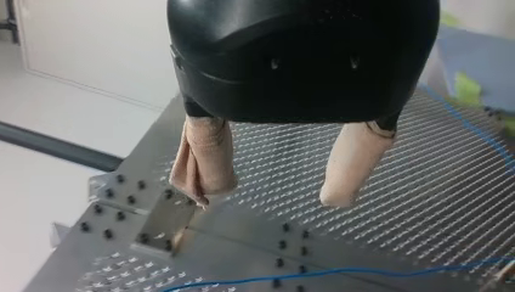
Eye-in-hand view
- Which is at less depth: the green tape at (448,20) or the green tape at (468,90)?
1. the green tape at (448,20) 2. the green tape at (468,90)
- 2
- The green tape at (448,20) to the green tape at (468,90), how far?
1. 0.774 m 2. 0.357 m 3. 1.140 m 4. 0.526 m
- 4
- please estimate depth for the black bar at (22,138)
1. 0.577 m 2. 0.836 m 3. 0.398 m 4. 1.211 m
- 1
